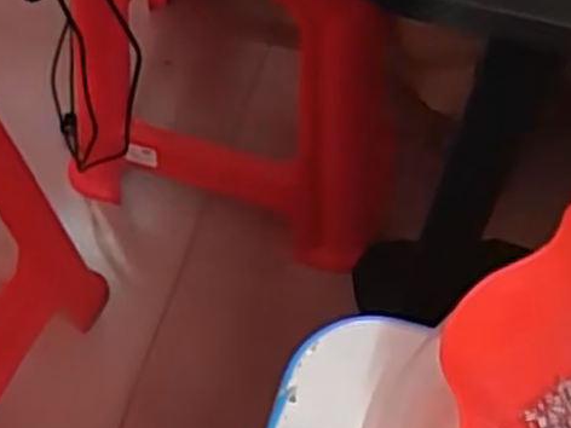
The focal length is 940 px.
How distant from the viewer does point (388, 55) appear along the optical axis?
3.078 feet

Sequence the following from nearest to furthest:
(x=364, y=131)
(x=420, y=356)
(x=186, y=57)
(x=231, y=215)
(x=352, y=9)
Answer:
1. (x=420, y=356)
2. (x=352, y=9)
3. (x=364, y=131)
4. (x=231, y=215)
5. (x=186, y=57)

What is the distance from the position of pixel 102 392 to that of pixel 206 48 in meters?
0.542

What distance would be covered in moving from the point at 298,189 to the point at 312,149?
0.068m

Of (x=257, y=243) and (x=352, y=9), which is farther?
(x=257, y=243)

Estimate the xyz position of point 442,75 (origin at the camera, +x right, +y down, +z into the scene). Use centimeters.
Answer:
(15.9, -14.1, 96.8)

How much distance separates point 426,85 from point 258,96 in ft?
1.288

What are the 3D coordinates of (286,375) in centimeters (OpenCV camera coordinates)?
(0.0, 6.6, 38.4)

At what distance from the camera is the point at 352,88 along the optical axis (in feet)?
3.222

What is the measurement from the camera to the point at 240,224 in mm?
1168

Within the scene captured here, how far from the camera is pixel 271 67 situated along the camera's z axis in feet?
4.335

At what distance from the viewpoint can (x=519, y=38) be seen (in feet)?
1.211

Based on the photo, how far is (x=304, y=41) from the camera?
36.45 inches

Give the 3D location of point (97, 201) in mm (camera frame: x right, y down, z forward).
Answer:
(-243, -16, 1199)

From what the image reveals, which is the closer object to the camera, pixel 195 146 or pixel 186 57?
pixel 195 146

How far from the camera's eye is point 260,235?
1.163 meters

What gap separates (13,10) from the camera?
4.686 feet

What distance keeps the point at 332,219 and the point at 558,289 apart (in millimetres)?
774

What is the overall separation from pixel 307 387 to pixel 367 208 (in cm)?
74.8

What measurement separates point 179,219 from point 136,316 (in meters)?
0.132

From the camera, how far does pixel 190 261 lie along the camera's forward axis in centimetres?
118.7

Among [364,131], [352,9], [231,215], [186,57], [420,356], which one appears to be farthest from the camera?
[186,57]

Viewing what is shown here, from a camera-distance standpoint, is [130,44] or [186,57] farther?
[186,57]
